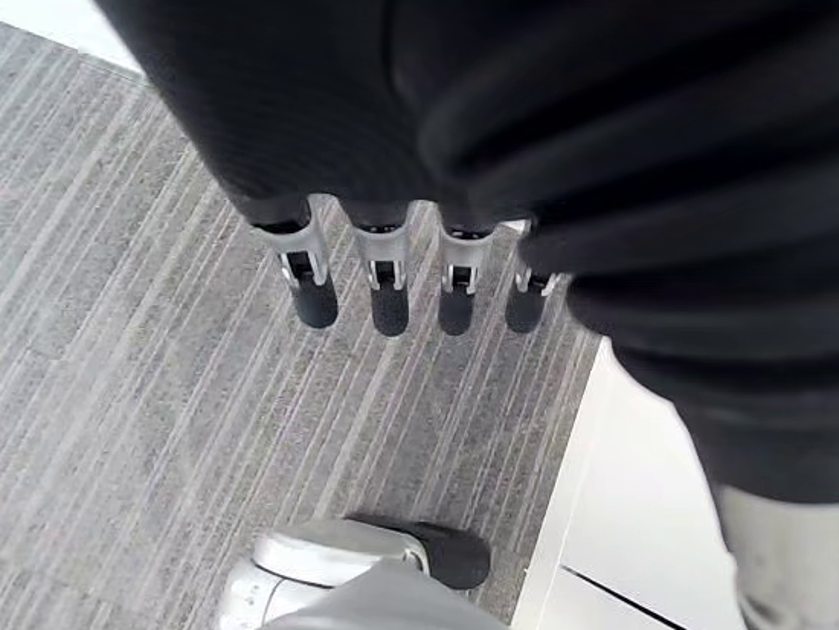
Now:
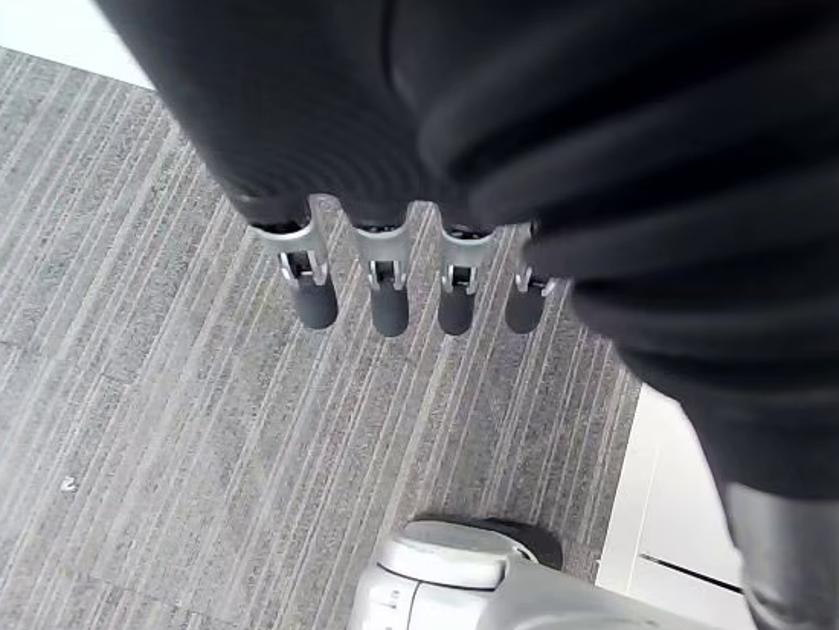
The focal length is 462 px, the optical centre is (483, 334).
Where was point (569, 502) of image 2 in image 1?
[502, 510]
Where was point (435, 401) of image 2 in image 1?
[376, 400]
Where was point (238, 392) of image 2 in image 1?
[170, 377]
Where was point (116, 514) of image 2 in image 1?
[31, 495]
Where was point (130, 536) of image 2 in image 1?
[44, 518]
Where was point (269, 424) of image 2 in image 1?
[200, 412]
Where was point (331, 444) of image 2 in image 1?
[264, 437]
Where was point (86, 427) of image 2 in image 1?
[7, 402]
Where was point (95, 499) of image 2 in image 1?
[10, 477]
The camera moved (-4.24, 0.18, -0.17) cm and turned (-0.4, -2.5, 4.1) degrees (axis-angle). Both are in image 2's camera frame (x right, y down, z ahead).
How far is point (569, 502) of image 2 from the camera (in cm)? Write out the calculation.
Same point in image 1: (502, 510)
Lens distortion: small
With the camera's turn undone = (502, 510) rotated by (0.4, 2.5, -4.1) degrees = (535, 504)
Disparity in x = 535 − 569 = -34 px
Pixels from centre = 535 − 483 = 52 px
Depth = (focal length × move right − pixels from centre × move ahead) / disparity = (462 × (-4.24) − 52 × (-0.17)) / (-34) = (-1958.88 − (-8.84)) / (-34) = -1950.04 / (-34) = 57.4 cm
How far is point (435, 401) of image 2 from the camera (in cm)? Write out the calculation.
Same point in image 1: (376, 400)
Lens distortion: small
With the camera's turn undone = (376, 400) rotated by (0.4, 2.5, -4.1) degrees = (402, 403)
Disparity in x = 402 − 435 = -33 px
Pixels from centre = 402 − 483 = -81 px
Depth = (focal length × move right − pixels from centre × move ahead) / disparity = (462 × (-4.24) − (-81) × (-0.17)) / (-33) = (-1958.88 − 13.77) / (-33) = -1972.65 / (-33) = 59.8 cm
